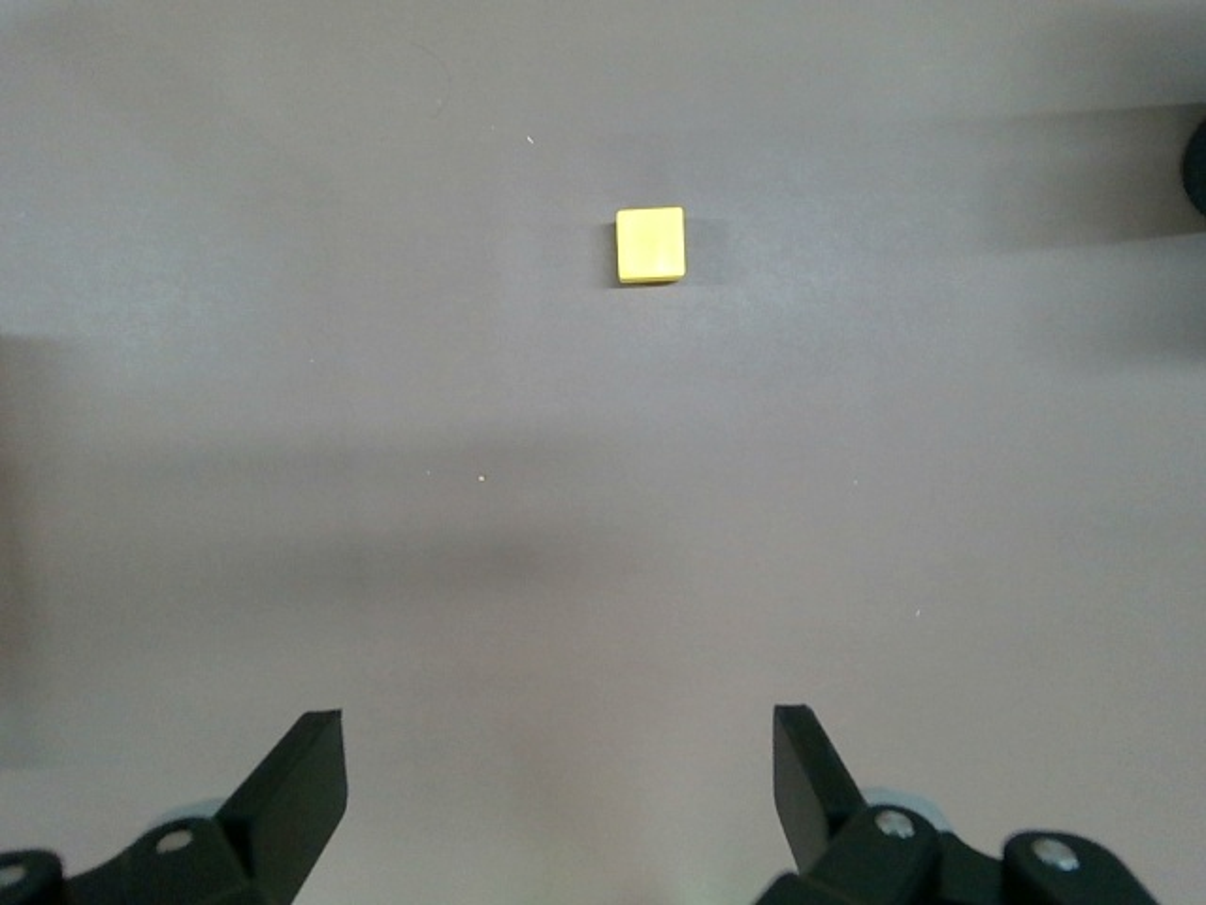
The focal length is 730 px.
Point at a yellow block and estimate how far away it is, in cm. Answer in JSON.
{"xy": [651, 234], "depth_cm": 54.1}
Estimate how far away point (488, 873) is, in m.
0.675
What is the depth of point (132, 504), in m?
0.628
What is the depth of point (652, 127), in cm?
57.6
